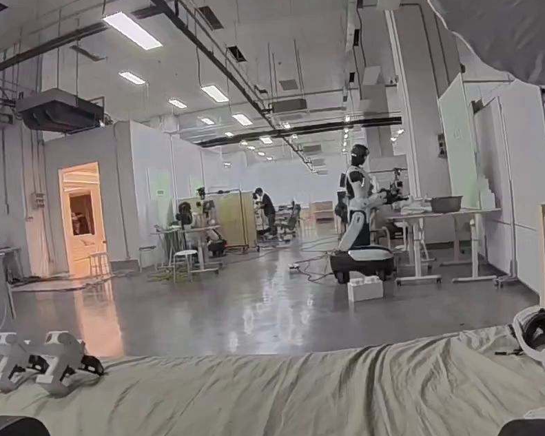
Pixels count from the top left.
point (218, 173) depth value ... 775.1 cm.
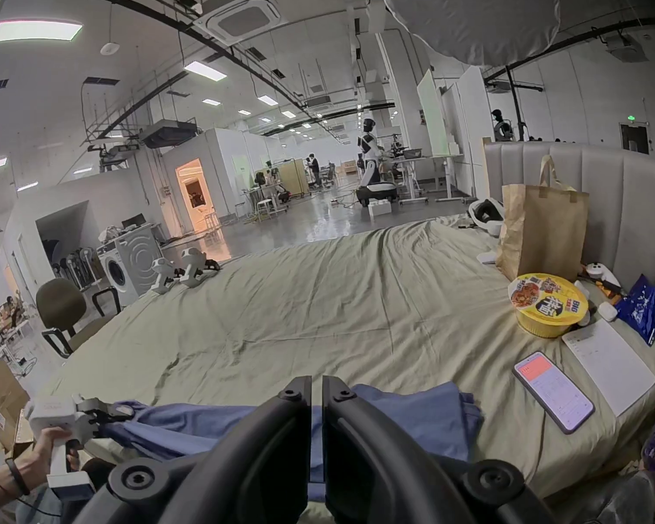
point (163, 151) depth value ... 642.4 cm.
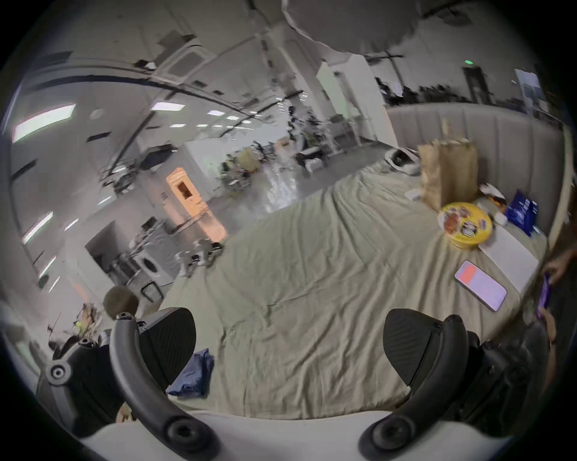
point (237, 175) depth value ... 605.3 cm.
